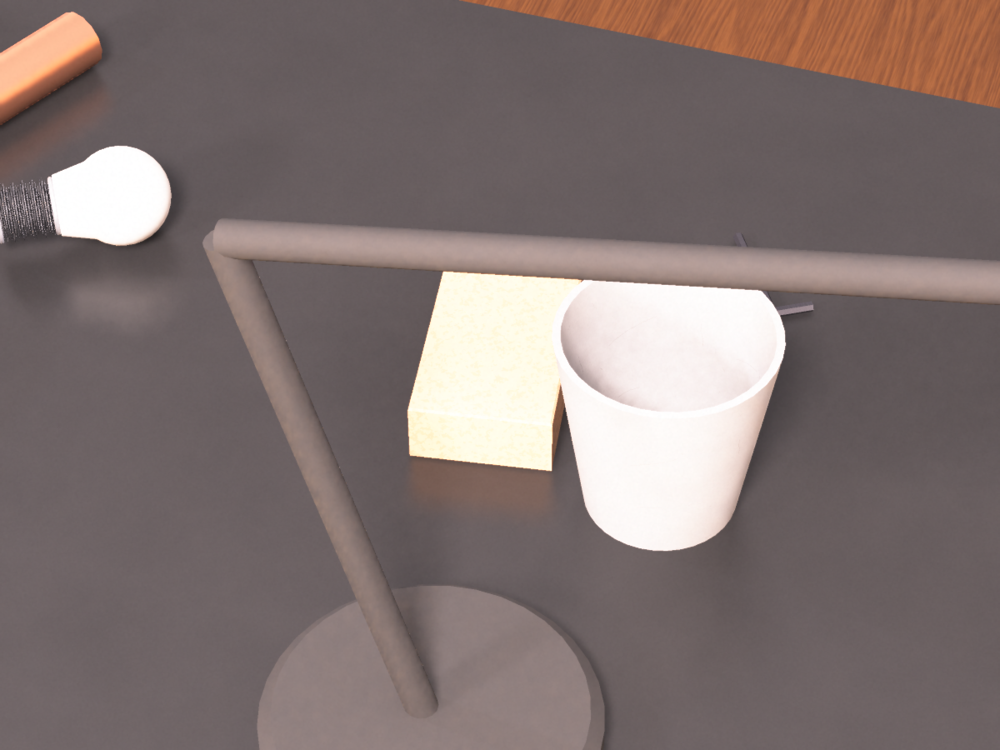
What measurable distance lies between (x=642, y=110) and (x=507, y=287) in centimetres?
16.1

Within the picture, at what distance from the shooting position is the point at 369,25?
3.994ft

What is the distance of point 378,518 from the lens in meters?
0.994

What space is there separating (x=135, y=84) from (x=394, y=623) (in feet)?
1.319

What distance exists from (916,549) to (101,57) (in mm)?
451

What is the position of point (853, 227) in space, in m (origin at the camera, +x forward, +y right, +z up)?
(1.112, 0.152, 0.063)

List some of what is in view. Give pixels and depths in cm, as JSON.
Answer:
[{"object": "bulb", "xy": [93, 200], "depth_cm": 108.0}, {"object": "box", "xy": [490, 372], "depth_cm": 101.3}]

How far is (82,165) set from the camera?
108.9cm

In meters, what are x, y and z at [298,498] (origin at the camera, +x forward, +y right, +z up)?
(1.002, -0.078, -0.048)

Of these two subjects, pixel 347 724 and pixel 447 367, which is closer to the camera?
pixel 347 724

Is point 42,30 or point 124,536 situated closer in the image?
point 124,536

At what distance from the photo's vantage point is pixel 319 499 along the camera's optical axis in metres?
0.836

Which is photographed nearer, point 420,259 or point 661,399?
point 420,259

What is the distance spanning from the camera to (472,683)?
0.914 metres

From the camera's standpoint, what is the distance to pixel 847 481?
1.007m

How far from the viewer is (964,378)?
1.046 metres

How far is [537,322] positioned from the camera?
3.389 feet

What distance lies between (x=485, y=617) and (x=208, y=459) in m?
0.147
